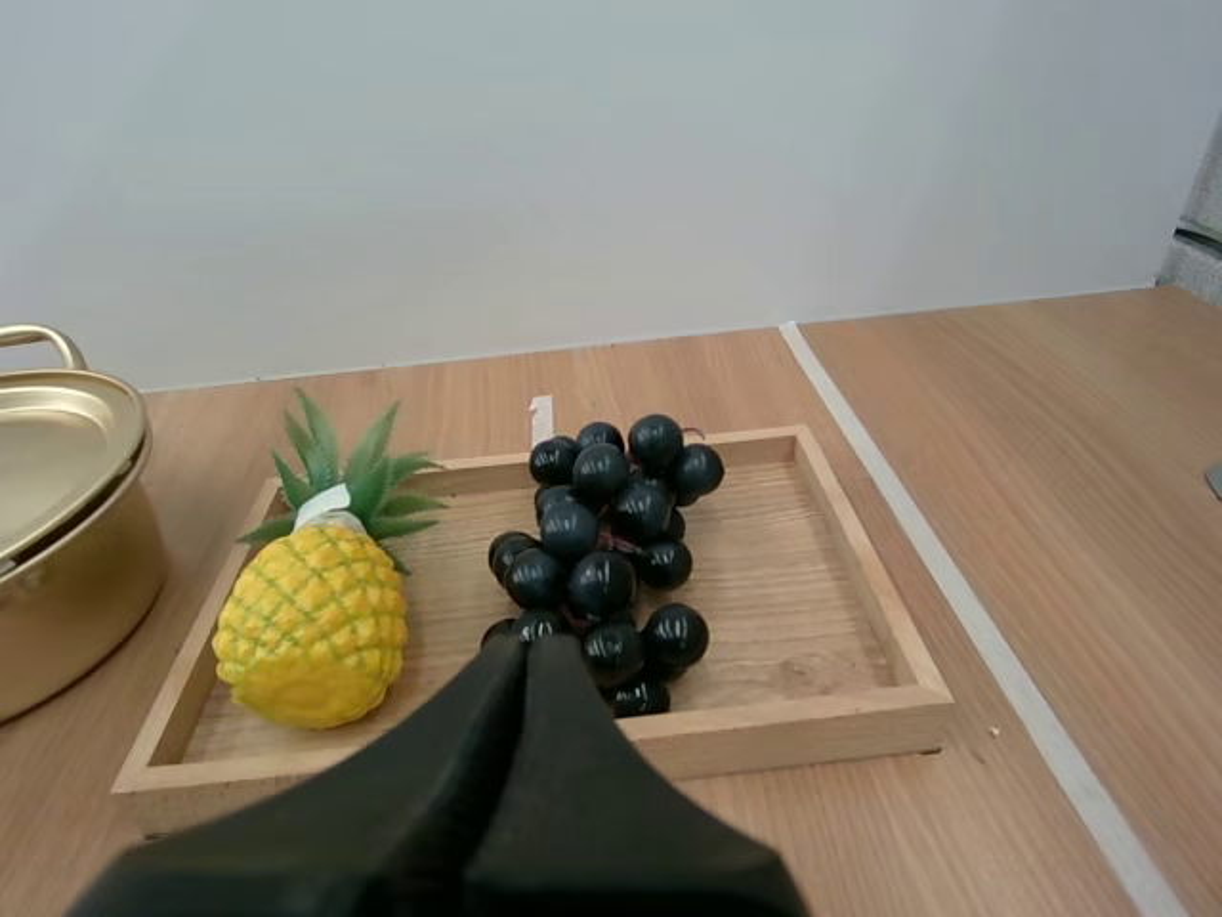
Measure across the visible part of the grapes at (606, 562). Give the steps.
Real span: about 7.6 cm
Endpoints: (489, 553), (690, 569)
Span in pixels = sqrt((690 - 489)^2 + (569 - 553)^2) = 202 px
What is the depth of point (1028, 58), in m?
0.412
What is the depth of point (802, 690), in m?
0.255
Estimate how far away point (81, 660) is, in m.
0.284
